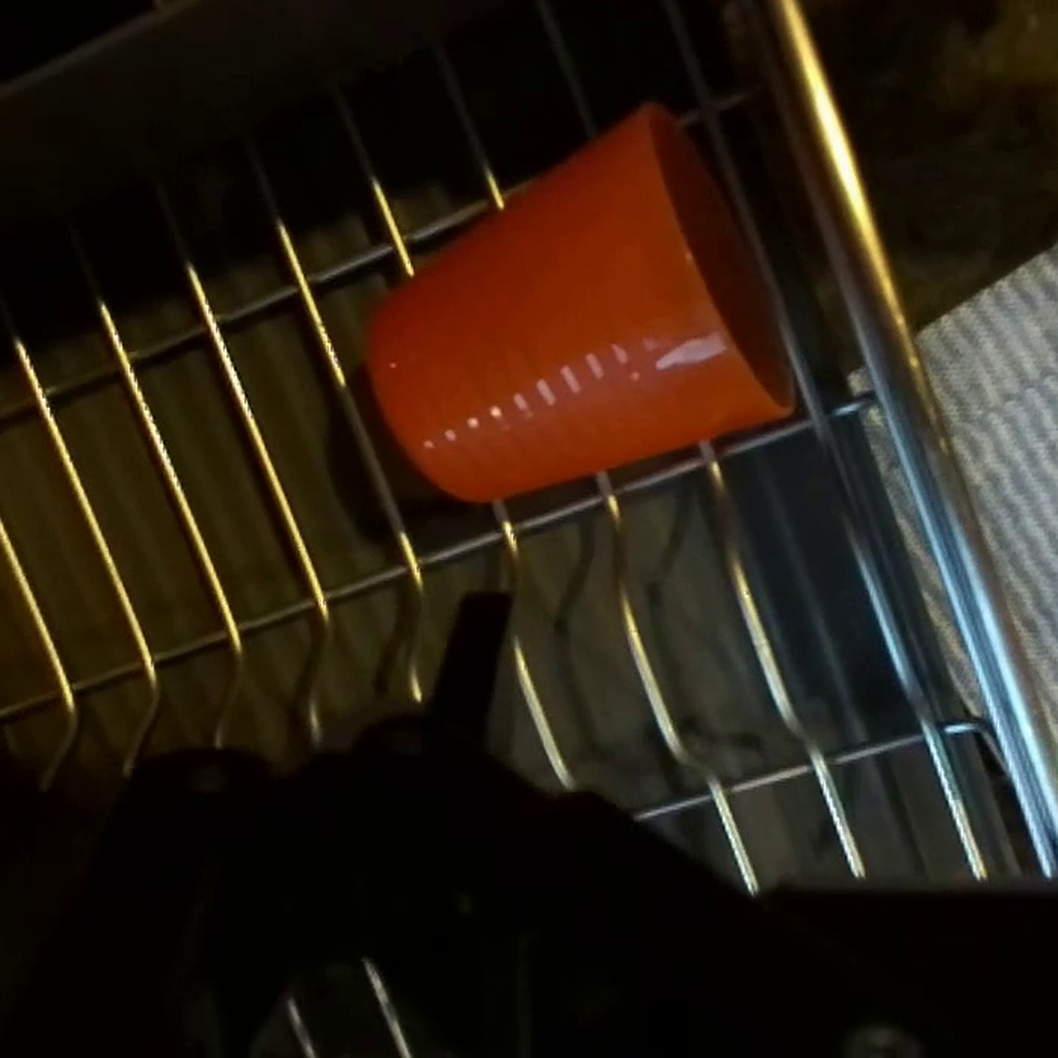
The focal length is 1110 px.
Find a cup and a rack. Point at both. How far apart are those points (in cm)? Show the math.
Cup: pixel (577, 326), depth ~ 23.4 cm
Rack: pixel (938, 453), depth ~ 23.5 cm
Offset across the image ~ 8.1 cm
Depth offset = 23.5 - 23.4 = 0.1 cm
Total distance = sqrt(offset across the image**2 + depth offset**2) = sqrt(8.1**2 + 0.1**2) = 8.1 cm
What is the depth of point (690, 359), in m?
0.231
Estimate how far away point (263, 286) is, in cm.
31.8
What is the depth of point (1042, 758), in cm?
23.4
